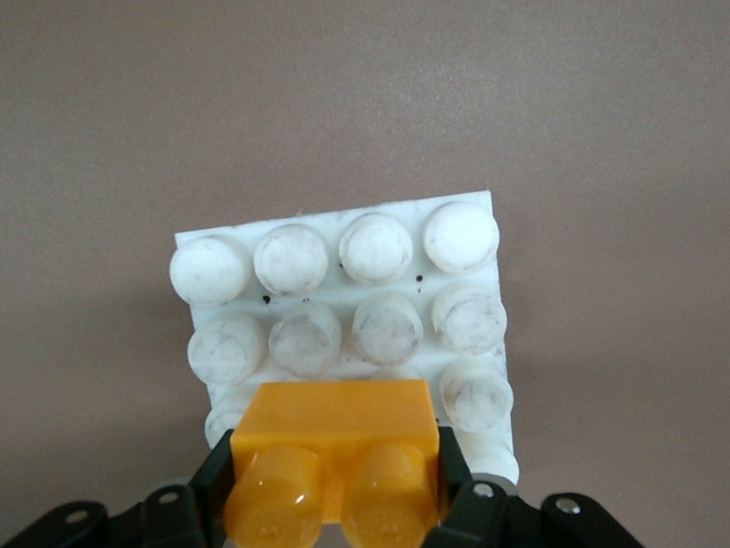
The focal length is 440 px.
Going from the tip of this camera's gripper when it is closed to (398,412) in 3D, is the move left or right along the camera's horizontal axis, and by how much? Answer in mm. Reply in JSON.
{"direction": "right", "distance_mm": 20}

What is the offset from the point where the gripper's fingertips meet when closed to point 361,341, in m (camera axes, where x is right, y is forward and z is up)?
(0.007, 0.003, 0.038)

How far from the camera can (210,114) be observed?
0.566ft

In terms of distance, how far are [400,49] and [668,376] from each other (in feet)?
0.58

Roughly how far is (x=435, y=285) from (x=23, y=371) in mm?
182

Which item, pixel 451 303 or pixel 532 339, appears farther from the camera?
pixel 532 339

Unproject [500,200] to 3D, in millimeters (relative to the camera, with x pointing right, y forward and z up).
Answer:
(53, 178, 32)

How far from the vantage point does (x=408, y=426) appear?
134 mm

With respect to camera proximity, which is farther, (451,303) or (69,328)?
(69,328)

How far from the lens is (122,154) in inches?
6.91

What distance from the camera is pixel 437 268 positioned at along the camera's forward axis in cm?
17.8

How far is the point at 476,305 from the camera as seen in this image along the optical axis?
0.17 m

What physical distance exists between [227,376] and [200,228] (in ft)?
0.20

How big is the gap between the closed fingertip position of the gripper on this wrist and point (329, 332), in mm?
42

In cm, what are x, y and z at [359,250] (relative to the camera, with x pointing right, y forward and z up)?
(-0.3, 16.1, 1.0)

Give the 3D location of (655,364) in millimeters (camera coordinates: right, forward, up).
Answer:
(124, 189, -37)

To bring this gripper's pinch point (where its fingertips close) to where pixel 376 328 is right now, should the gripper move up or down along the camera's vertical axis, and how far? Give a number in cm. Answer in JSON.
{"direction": "up", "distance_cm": 4.4}

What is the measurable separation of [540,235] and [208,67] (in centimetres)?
14.7

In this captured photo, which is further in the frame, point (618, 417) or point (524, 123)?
point (618, 417)

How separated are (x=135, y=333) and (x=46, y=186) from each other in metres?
0.07

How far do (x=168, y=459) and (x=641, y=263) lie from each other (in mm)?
222

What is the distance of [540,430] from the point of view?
0.641 ft

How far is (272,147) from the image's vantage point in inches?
6.88

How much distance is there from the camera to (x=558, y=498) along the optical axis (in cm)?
10.7

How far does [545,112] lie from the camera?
0.17 meters
